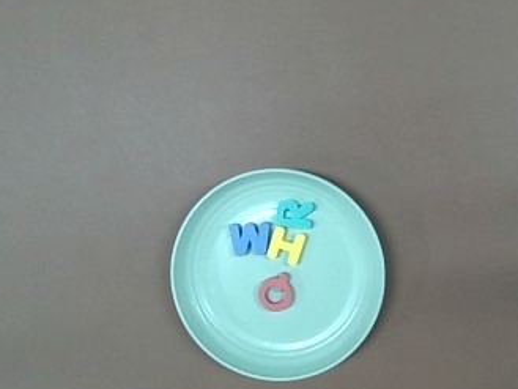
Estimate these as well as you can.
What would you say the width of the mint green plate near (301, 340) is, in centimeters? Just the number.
20.2
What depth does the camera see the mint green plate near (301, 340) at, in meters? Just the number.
0.594
